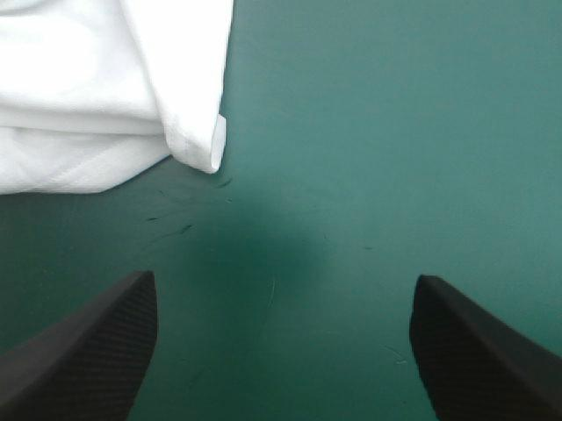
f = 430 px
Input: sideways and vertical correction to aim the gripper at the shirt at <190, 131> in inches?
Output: 1.9 inches left; 0.8 inches up
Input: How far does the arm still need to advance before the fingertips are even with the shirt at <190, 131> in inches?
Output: About 4.8 inches
